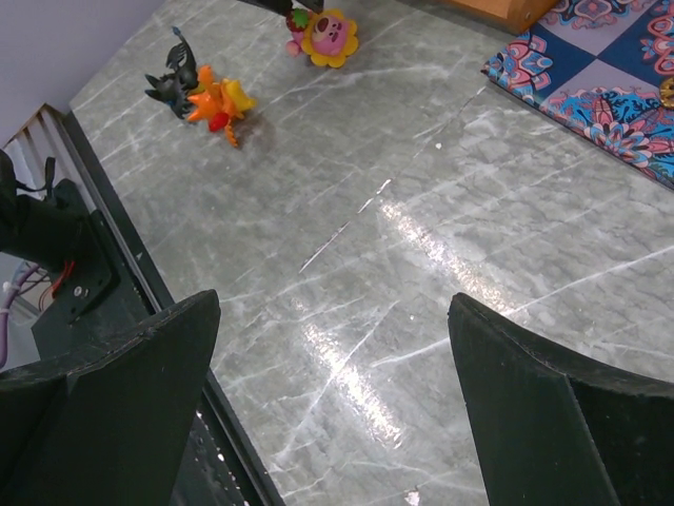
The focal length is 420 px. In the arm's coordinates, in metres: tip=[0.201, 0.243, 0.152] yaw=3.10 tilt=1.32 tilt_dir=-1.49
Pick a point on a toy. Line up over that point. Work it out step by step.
Toy: at (223, 102)
Spot straight below the gripper: (428, 362)
Offset right in the image ≈ -0.167 m
Offset up in the image ≈ 0.243 m
Image right, in the arm's axes = (cos(yaw), sin(yaw)) = (cos(3.10), sin(3.10)) = (-0.999, 0.042)
Image up, in the arm's axes = (-sin(yaw), cos(yaw)) = (-0.042, -0.999)
Move = offset right × image right + offset up × image up = -0.167 × (-0.999, 0.042) + 0.243 × (-0.042, -0.999) = (0.157, -0.250) m
New position = tip + move = (0.201, 0.243) + (0.157, -0.250) = (0.358, -0.007) m
Distance to move = √(0.157² + (-0.250)²) = 0.295 m
Lined up already (within 0.02 m)? 0.295 ≥ 0.02, so no
